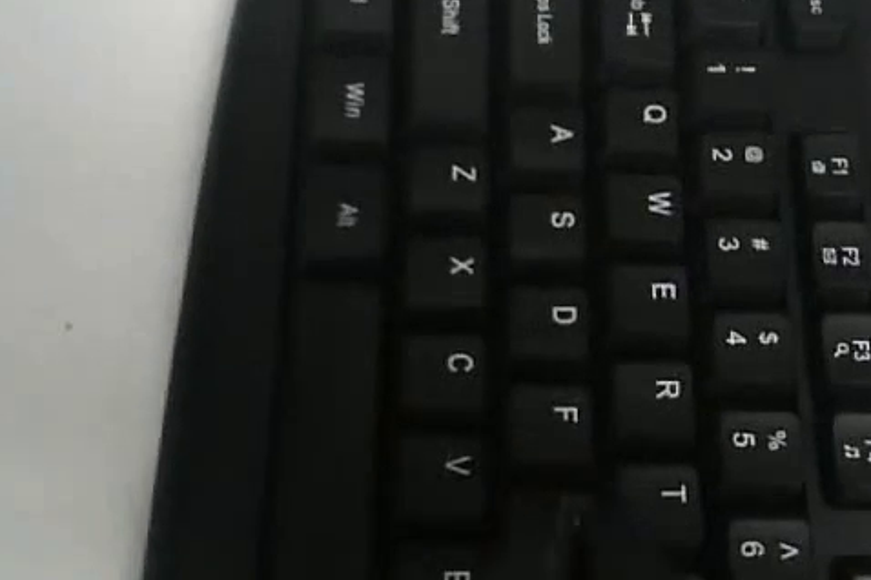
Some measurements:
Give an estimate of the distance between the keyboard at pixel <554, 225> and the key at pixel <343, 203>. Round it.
Approx. 4 cm

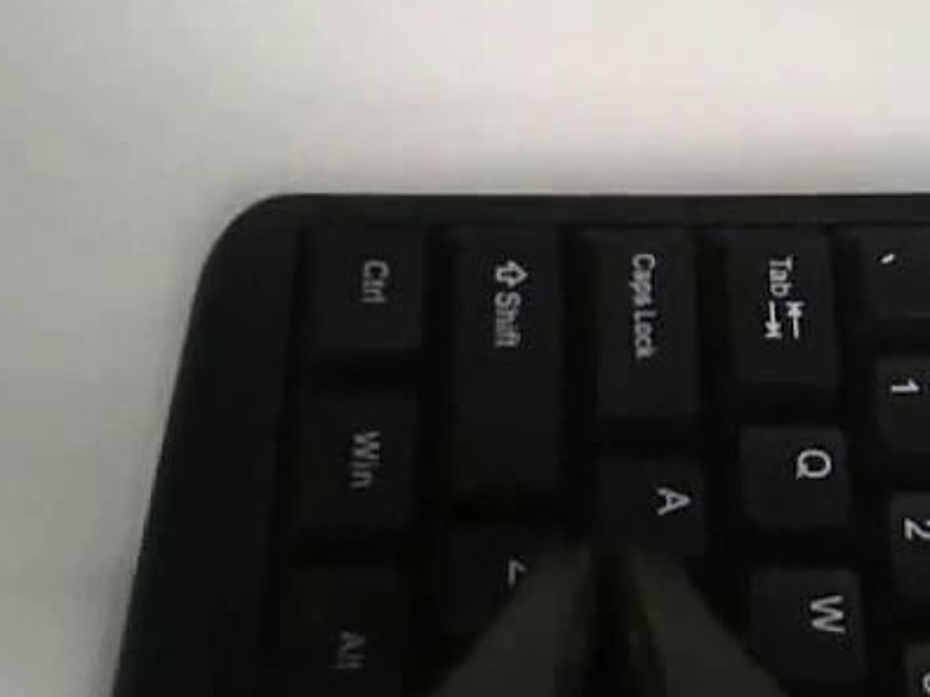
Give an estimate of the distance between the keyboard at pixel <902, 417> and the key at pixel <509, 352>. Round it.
Approx. 5 cm

